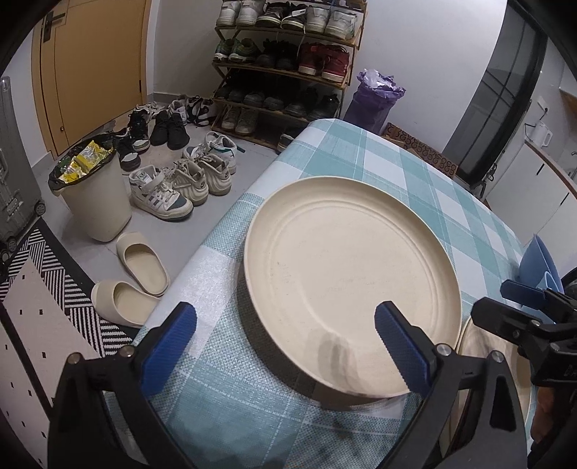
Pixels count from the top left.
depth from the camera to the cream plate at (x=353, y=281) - 17 cm
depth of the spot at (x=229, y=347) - 12 cm
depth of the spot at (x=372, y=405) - 11 cm
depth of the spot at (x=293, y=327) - 13 cm
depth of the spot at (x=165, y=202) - 66 cm
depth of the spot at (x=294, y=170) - 25 cm
